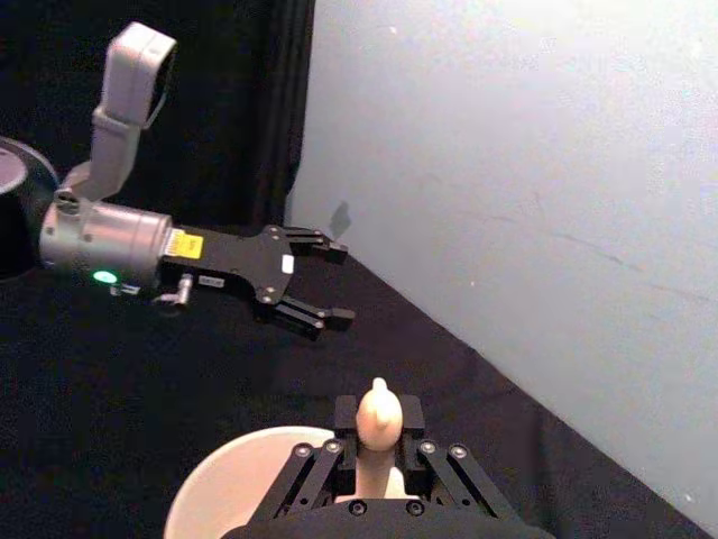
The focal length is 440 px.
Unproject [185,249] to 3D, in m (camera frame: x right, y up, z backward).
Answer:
(-0.128, 0.015, -0.330)

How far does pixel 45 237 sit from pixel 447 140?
18.50 inches

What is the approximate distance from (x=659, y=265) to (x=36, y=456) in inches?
19.90

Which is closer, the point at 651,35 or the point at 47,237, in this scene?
the point at 47,237

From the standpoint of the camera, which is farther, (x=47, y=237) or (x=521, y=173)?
(x=521, y=173)

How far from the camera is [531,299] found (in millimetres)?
495

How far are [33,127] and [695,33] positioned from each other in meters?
0.938

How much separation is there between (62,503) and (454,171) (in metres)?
0.519

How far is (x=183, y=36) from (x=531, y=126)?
26.43 inches

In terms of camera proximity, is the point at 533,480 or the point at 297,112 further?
the point at 297,112

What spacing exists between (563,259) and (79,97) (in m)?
0.835

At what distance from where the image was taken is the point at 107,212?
309 millimetres

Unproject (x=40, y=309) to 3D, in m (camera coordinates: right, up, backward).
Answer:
(-0.320, -0.040, -0.443)

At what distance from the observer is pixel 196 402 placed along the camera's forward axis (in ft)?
1.221

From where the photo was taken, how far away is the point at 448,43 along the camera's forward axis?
1.910 feet

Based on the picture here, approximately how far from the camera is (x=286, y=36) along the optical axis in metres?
0.865

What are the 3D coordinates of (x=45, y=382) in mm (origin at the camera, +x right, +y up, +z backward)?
(-252, -91, -354)

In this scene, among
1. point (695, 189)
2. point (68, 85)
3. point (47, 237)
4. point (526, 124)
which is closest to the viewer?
point (47, 237)

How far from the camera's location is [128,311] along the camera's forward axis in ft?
1.556

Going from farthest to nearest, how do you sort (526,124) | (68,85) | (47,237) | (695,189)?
(68,85) → (526,124) → (695,189) → (47,237)

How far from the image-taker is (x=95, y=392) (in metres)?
0.356

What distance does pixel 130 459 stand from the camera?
306mm

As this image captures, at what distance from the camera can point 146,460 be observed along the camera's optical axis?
1.009 feet
